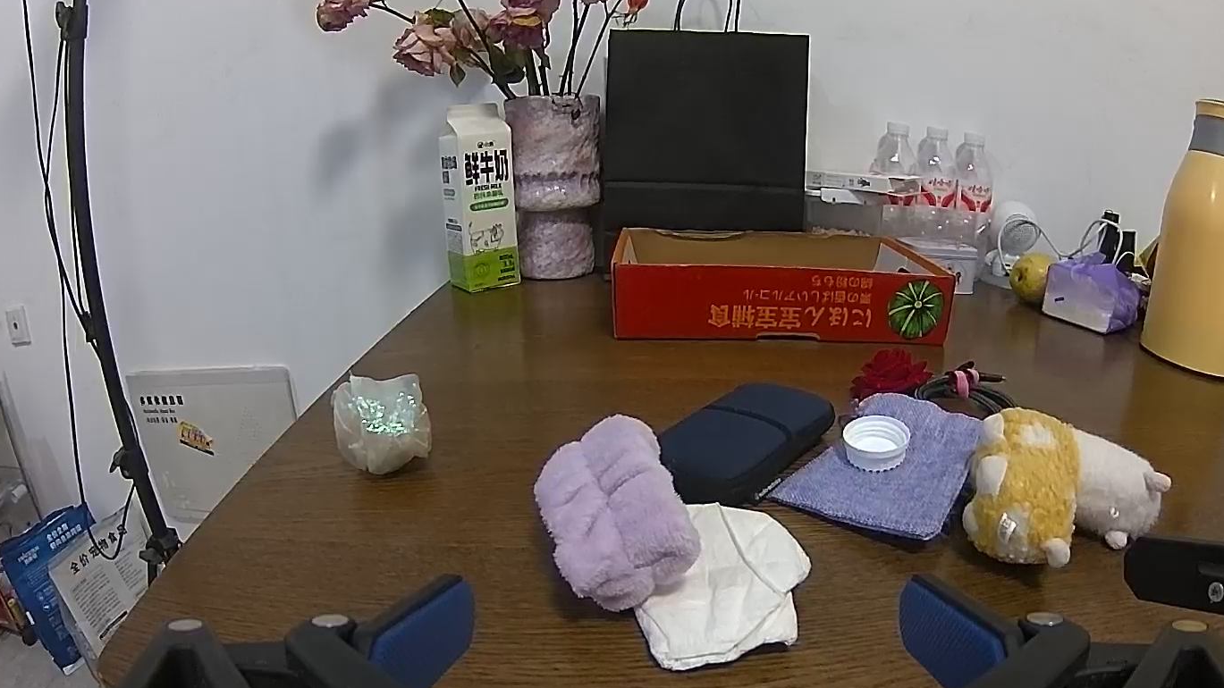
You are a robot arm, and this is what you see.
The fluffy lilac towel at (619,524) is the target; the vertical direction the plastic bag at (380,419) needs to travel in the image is down.
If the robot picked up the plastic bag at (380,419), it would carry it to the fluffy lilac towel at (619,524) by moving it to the right in the frame.
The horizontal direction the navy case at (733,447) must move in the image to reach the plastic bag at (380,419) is left.
